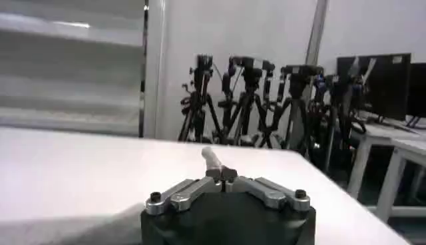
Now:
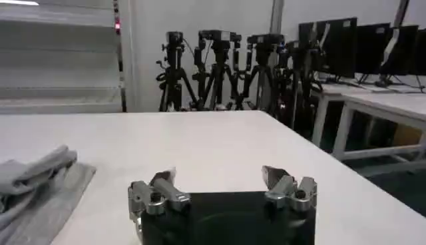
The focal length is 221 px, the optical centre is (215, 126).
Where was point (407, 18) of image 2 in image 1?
out of view
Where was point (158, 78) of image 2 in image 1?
[182, 102]
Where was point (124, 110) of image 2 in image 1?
[140, 133]
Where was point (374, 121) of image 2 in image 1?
[423, 172]
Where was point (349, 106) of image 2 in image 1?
[400, 154]
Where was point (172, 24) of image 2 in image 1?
[203, 48]
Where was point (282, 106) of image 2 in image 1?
[316, 144]
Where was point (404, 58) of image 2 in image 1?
out of view
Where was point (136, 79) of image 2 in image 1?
[160, 101]
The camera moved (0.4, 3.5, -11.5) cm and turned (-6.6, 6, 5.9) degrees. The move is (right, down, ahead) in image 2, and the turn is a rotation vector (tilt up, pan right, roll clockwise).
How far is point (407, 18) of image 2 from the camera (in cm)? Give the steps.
Same point in image 1: out of view, so can't triangulate
Depth by eye ≈ 193.6 cm
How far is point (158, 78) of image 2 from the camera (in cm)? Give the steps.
Same point in image 1: (182, 102)
Lens distortion: small
With the camera's turn undone = (182, 102) rotated by (6.6, -6, -5.9) degrees = (153, 80)
Disparity in x = 153 − 158 = -5 px, too small to triangulate
Depth by eye ≈ 131.8 cm
